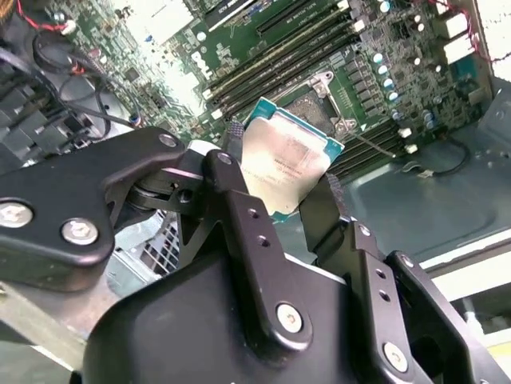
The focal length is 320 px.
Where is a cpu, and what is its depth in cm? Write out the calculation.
Position in the image: (289, 160)
Opposite edges: (242, 137), (314, 186)
Apparent size = sqrt((314 - 242)^2 + (186 - 137)^2) = 87 px
Physical size: about 4.2 cm
Depth = focal length * physical size / apparent size = 320 * 4.2 / 87 = 15.4 cm
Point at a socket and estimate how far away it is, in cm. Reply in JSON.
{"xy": [319, 99], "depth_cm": 31.2}
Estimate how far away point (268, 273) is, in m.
0.07
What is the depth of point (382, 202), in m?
0.31
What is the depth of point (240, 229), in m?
0.08
